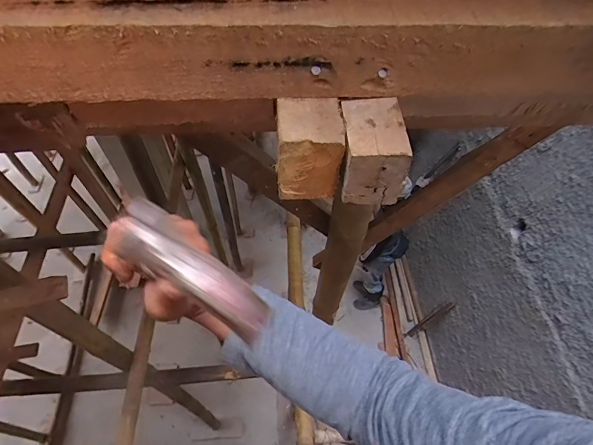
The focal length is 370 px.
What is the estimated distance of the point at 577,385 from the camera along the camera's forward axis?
179.7 cm

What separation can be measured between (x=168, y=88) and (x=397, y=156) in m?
0.177

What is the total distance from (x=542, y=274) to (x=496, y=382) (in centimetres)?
85.5

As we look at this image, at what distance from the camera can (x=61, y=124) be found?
346mm

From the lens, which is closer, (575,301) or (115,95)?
(115,95)

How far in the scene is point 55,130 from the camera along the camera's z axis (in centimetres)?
34.8

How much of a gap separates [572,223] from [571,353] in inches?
25.42

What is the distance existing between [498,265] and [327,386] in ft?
8.038

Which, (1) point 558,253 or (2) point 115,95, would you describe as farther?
(1) point 558,253

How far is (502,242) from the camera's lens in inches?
94.74

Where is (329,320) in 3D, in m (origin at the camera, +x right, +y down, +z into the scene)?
(0.102, 0.300, 1.126)

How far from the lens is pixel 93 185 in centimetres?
205.2

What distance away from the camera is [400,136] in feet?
0.902

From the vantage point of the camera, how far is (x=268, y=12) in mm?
251

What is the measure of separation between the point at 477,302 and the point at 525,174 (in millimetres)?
973

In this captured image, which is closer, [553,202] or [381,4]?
[381,4]

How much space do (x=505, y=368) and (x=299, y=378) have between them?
8.229 ft

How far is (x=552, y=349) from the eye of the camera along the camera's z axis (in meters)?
1.945

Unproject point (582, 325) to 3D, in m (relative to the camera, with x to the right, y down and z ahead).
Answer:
(1.360, 0.489, 1.760)

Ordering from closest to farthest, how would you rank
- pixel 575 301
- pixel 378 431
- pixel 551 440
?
pixel 551 440 < pixel 378 431 < pixel 575 301

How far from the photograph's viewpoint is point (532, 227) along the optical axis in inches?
84.04

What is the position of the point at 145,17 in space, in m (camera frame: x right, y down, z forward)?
(-0.098, -0.134, 0.241)

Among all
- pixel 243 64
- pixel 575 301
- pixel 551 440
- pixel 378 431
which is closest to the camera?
pixel 551 440
